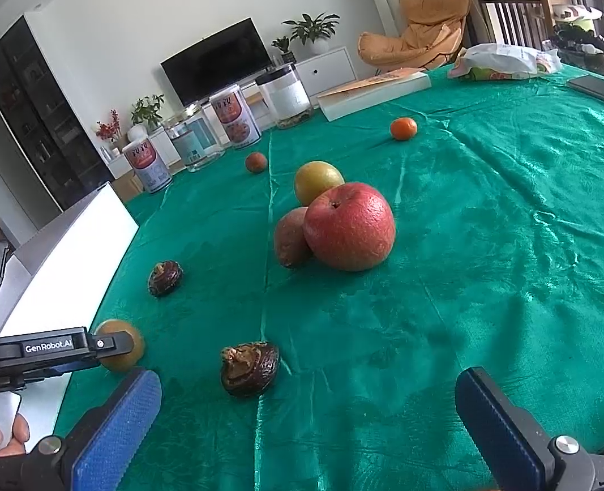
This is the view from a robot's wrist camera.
Is the apple at pixel [348, 226] more in the foreground than point [345, 392]? no
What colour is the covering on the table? Green
In terms of distance to the camera, which is greater: point [481, 48] or point [528, 297]? point [481, 48]
Please tell me the depth of point [137, 107] as seen from the camera. Round it. 277 cm
Relative to the camera, is point [45, 335] farther off than point [497, 428]? yes
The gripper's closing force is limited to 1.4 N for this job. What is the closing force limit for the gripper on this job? The gripper's closing force is limited to 1.4 N.
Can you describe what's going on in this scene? A table covered with a wrinkled cloth has several fruits spread across it, with jars and canisters standing toward the back. Gripper fingers show at the bottom edges, and another gripper-like tool reaches in from the left. Behind the table is a living room with a television, potted plants and a leather-look armchair.
